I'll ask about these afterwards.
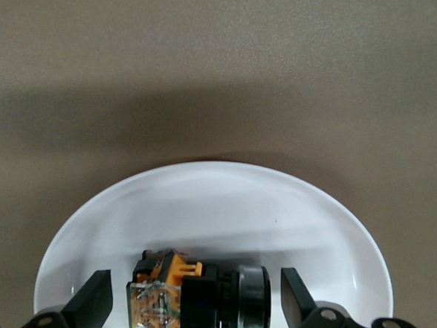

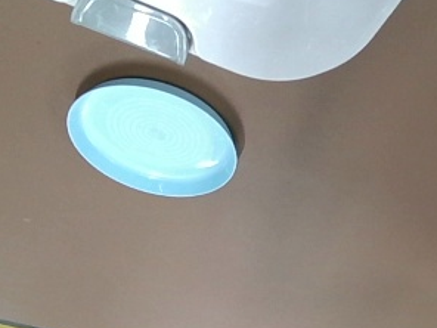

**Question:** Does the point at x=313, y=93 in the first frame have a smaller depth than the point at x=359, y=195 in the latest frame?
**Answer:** Yes

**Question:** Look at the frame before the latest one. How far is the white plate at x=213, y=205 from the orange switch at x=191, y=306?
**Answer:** 4.8 centimeters

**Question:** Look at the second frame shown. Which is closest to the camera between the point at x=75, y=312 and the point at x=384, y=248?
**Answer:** The point at x=384, y=248

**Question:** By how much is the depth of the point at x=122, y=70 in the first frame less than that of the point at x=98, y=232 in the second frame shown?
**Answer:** 72.7 centimeters

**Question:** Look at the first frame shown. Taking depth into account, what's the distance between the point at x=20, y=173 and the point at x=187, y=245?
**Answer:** 9.3 centimeters

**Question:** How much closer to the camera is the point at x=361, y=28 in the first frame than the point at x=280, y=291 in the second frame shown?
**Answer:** 78.0 centimeters

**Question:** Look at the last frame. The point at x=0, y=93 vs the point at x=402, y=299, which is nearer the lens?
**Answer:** The point at x=0, y=93

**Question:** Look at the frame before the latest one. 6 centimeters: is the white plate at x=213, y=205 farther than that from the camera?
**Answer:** Yes

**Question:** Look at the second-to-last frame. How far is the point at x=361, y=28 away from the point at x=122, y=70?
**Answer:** 10.7 centimeters

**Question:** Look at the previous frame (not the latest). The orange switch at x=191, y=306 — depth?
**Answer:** 12.9 centimeters

